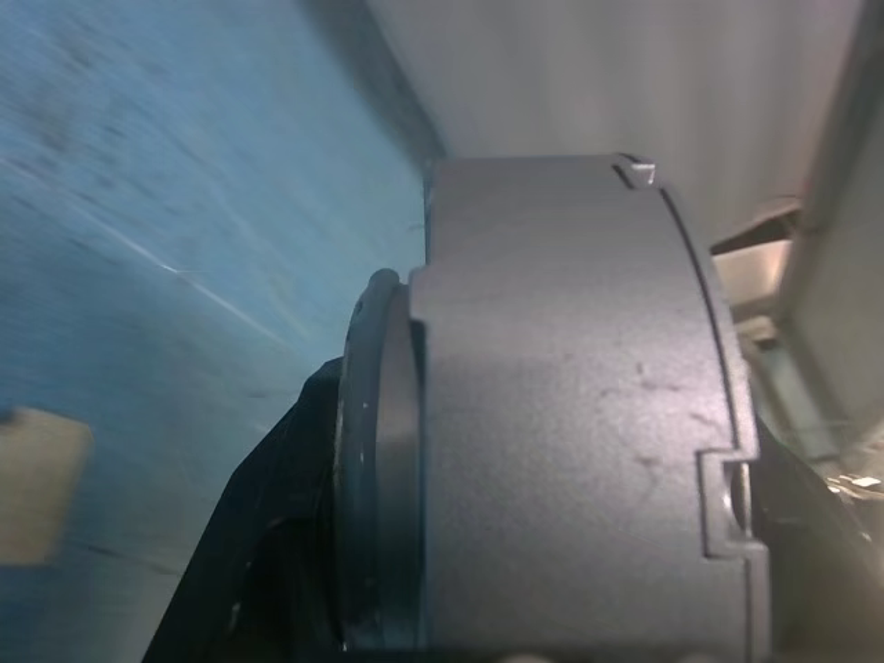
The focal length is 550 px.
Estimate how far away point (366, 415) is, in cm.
6.3
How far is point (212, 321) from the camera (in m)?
0.154
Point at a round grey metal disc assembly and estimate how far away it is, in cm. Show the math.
Position in the image: (554, 427)
Opposite edges: (340, 408), (750, 408)
Size in the image = 750 - 340 = 410 px
True size: about 4.6 cm
Distance = focal length * true size / size in the image = 550 * 4.6 / 410 = 6.2 cm
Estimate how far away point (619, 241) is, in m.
0.068
